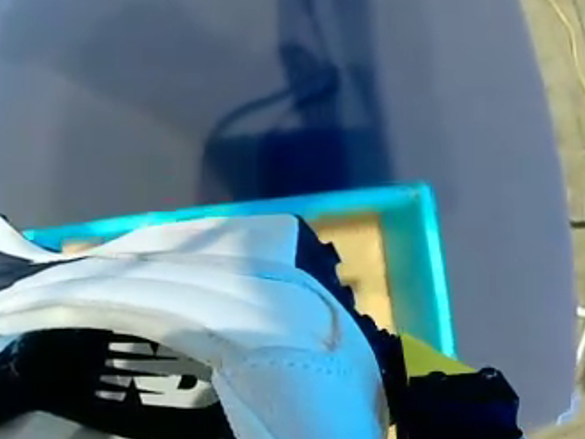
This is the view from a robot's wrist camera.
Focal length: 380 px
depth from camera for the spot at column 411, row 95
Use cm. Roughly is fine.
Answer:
37
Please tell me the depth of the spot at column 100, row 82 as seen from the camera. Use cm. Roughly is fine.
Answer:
38
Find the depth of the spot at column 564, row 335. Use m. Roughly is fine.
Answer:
0.36
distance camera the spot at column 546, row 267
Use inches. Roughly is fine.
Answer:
14
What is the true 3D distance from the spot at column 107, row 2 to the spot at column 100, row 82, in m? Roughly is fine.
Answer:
0.11
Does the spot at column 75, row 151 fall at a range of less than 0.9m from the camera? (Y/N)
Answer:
Y
